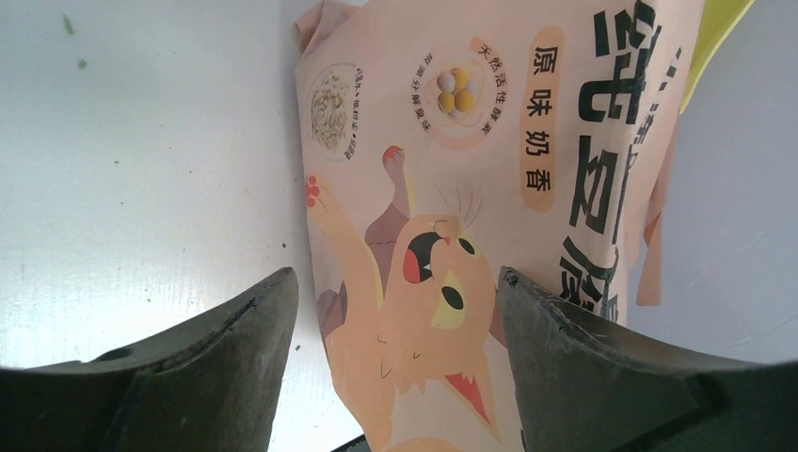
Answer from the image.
Input: In the direction the fingers point, how far is the peach-pink bag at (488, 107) ahead of the jaws? Report lengths in inches.
Output: 1.4 inches
Input: The peach-pink bag - right of the hand or not?
Output: Yes
